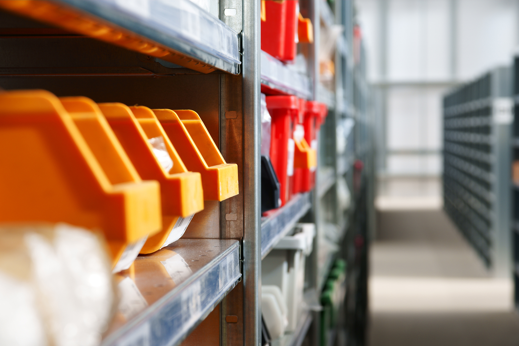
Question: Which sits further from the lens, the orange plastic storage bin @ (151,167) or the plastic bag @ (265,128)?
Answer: plastic bag

